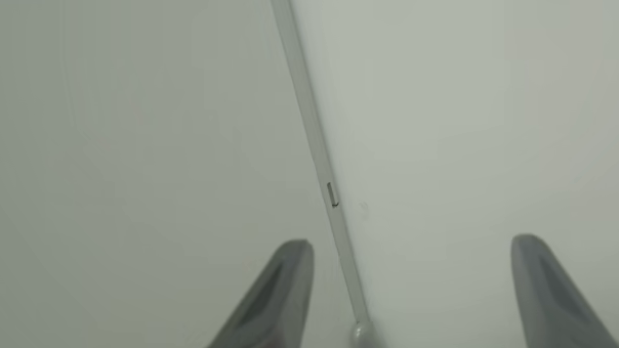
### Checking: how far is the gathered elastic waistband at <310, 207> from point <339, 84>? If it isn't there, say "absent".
absent

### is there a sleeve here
No

